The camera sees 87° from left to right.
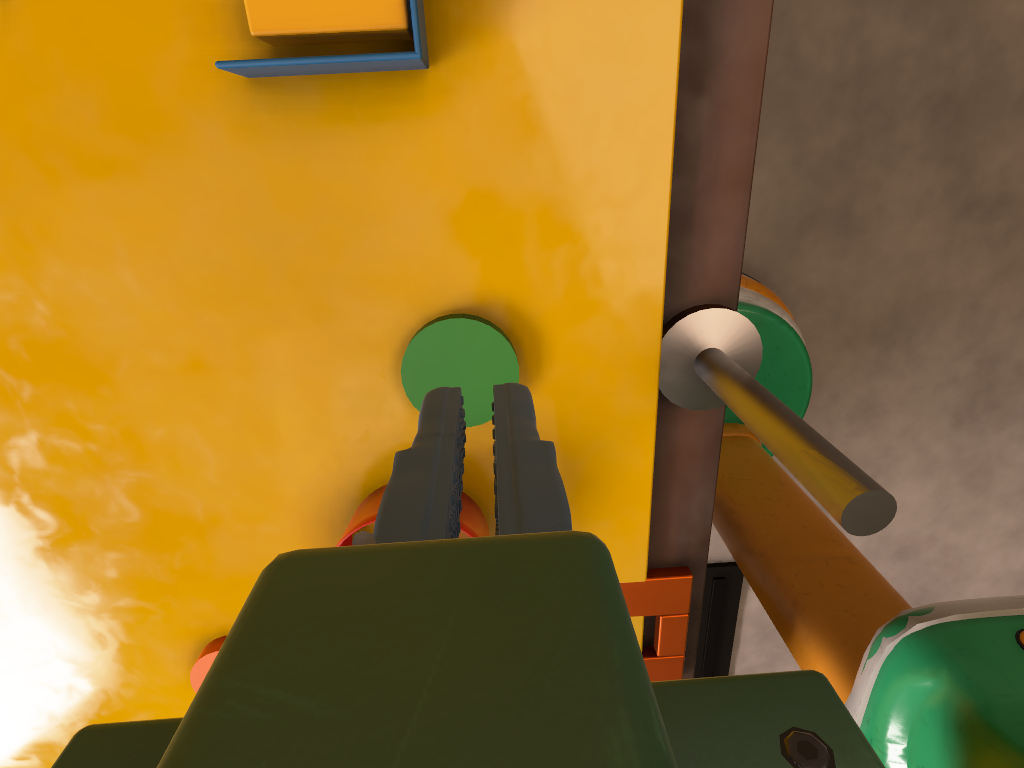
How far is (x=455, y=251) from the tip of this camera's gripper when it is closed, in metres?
0.159

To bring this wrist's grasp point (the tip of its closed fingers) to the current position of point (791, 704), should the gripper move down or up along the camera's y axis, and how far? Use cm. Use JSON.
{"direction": "down", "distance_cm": 2.5}

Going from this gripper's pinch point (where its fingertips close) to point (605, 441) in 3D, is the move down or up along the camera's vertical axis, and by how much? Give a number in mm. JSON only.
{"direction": "down", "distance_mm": 30}

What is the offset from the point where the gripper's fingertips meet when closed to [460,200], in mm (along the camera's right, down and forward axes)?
(-18, -107, 125)

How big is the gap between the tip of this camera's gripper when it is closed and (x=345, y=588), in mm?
124

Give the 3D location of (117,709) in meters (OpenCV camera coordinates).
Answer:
(-0.314, 0.259, 0.433)

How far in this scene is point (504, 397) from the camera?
15.5 centimetres

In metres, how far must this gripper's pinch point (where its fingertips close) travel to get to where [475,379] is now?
0.156

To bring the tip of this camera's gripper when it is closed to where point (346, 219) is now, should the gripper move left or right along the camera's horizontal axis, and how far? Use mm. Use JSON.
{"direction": "left", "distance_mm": 79}

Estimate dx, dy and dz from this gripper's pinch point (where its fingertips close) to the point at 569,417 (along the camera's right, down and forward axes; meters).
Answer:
(0.047, 0.013, 0.179)

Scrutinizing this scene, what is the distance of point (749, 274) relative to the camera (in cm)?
108.3

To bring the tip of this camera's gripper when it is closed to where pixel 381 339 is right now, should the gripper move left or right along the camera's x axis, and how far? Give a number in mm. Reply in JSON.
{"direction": "left", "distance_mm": 67}

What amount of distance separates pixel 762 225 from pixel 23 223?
108.3 cm

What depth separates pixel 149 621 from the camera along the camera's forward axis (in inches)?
15.69

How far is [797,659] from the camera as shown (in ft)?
1.969

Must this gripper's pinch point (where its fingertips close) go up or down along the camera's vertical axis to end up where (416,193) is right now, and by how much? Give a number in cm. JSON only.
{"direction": "up", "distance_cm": 11.0}

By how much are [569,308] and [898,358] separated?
1.165 m

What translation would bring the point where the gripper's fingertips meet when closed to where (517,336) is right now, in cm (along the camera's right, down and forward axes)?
(1.3, -3.6, 15.6)

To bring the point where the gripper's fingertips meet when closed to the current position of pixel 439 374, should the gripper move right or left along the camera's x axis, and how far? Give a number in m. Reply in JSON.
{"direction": "left", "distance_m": 0.033}

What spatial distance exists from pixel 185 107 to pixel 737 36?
0.281 meters
